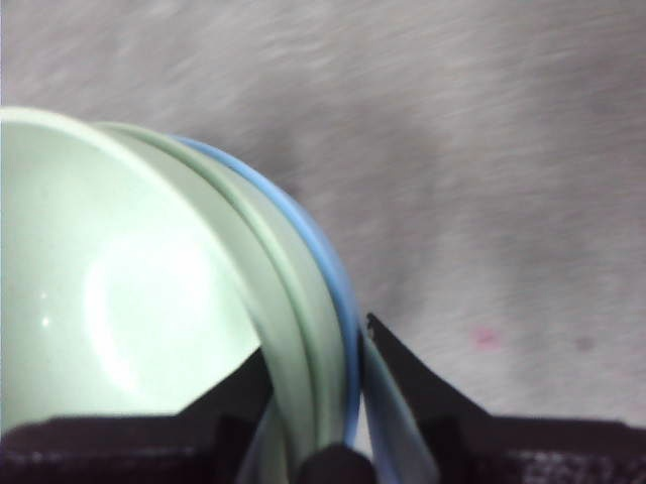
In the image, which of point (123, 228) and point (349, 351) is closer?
point (349, 351)

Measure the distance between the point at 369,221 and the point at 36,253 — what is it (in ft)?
0.44

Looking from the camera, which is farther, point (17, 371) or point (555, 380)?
point (555, 380)

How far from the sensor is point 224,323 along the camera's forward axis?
0.17m

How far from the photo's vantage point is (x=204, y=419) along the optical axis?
8.0 centimetres

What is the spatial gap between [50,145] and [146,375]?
0.09m

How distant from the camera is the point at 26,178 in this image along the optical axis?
0.15 m

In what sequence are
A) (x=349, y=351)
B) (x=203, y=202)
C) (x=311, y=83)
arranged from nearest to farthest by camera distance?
1. (x=203, y=202)
2. (x=349, y=351)
3. (x=311, y=83)

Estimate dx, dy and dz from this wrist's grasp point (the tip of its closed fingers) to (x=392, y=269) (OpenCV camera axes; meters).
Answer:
(0.028, -0.012, 0.073)

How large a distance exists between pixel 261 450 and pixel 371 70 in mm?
186

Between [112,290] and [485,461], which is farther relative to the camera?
[112,290]

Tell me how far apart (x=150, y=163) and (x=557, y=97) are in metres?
0.18

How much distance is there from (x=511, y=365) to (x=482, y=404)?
0.12 meters

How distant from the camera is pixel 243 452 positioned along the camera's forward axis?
7.7cm

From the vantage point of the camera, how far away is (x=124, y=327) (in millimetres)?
171

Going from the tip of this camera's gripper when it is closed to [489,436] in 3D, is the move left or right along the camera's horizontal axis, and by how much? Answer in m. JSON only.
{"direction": "right", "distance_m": 0.028}

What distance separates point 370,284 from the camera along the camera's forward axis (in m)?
0.21

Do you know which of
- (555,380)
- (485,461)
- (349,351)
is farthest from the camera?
(555,380)

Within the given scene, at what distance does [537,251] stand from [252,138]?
5.74 inches

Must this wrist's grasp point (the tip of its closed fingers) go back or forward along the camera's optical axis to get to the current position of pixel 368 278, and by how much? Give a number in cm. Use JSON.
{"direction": "forward", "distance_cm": 7.5}

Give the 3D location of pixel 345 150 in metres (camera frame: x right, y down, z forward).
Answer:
(0.007, -0.044, 0.221)

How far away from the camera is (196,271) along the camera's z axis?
0.534 feet

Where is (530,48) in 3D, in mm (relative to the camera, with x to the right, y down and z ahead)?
(89, -86, 205)

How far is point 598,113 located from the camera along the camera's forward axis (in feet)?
0.64

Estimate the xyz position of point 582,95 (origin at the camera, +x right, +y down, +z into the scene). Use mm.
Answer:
(108, -63, 197)

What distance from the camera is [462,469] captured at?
0.07 meters

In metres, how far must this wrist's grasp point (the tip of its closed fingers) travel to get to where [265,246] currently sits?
0.04
